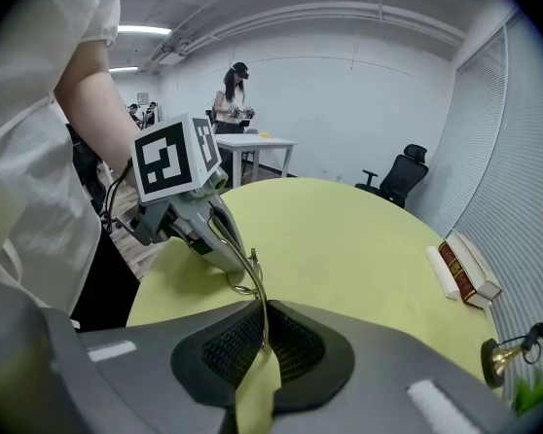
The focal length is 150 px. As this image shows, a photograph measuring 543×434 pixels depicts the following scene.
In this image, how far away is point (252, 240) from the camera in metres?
0.268

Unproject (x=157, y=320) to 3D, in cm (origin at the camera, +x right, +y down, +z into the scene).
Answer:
(-14.0, 12.6, 12.6)

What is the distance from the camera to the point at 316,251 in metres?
0.270

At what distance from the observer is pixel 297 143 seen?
1622 mm

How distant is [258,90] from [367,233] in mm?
3230

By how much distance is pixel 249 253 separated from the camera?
0.243m

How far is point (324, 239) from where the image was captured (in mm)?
301

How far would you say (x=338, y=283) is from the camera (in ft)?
0.705

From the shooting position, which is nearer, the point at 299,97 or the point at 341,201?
the point at 341,201

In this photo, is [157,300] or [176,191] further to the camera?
[157,300]

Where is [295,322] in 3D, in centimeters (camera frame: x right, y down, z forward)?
(1.4, 6.1, 7.3)

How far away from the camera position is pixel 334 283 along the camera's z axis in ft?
0.704

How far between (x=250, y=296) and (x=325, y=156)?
2.524m

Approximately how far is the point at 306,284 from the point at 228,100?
2.161 metres

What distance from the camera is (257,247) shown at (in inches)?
10.08

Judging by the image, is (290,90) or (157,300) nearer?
(157,300)

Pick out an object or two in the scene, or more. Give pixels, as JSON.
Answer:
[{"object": "glasses", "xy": [248, 276]}]

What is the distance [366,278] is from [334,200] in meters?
0.302
